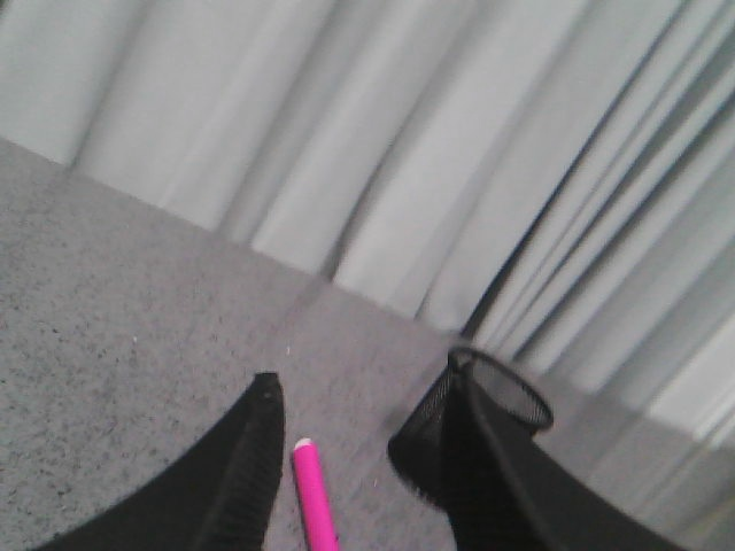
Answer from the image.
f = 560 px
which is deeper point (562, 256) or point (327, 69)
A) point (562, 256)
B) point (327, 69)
A)
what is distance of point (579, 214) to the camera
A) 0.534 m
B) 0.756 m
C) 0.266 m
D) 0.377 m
B)
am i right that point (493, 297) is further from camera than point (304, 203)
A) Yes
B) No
A)
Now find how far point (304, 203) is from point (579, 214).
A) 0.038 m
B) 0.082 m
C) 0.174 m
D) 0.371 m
D)
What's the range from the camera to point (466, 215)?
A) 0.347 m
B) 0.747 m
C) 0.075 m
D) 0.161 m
B)
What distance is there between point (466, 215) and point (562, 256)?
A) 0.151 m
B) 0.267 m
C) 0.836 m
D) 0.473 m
A)
